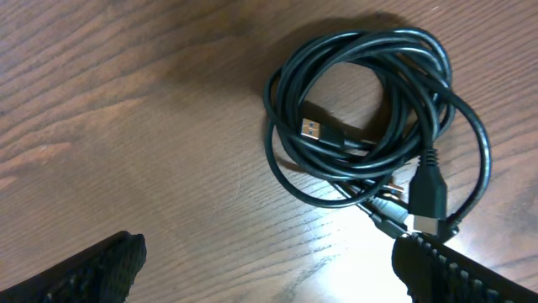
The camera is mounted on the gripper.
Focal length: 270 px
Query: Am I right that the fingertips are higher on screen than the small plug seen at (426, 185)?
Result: No.
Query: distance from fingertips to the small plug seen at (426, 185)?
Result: 4.6 inches, roughly.
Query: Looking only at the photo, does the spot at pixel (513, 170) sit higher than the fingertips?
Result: Yes.
